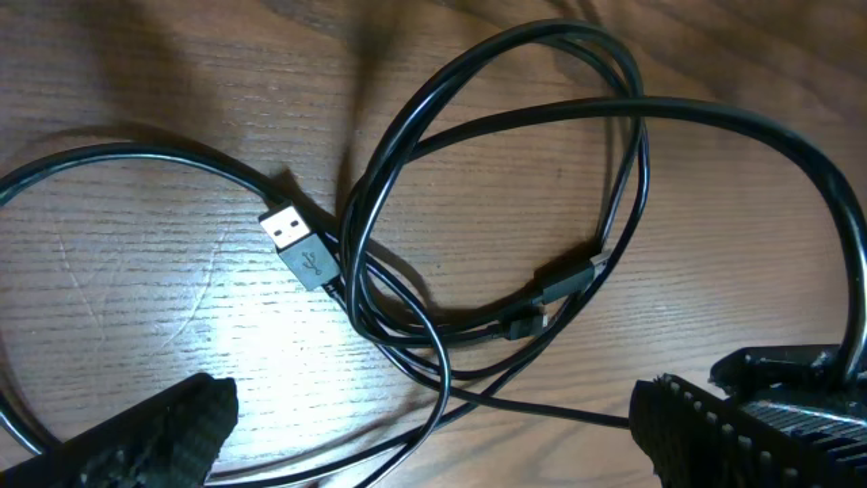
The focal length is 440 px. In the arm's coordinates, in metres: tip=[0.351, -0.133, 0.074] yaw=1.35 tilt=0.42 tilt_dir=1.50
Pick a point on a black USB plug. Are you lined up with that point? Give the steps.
Black USB plug: pixel (302, 251)
Spot straight below the gripper: (358, 279)
Gap right in the picture: about -0.015 m
Gap up in the picture: about 0.008 m
Picture right, in the arm's axes = (cos(yaw), sin(yaw)) = (cos(1.35), sin(1.35)) = (0.219, 0.976)
Picture up, in the arm's axes = (-sin(yaw), cos(yaw)) = (-0.976, 0.219)
Move = gap right * picture right + gap up * picture up = -0.015 * (0.219, 0.976) + 0.008 * (-0.976, 0.219) = (-0.011, -0.013) m
Target = tip + move = (0.351, -0.133) + (-0.011, -0.013) = (0.340, -0.146) m
Length of the move = sqrt((-0.011)^2 + (-0.013)^2) = 0.017 m
Lined up (within 0.02 m)? 0.017 < 0.02, so yes
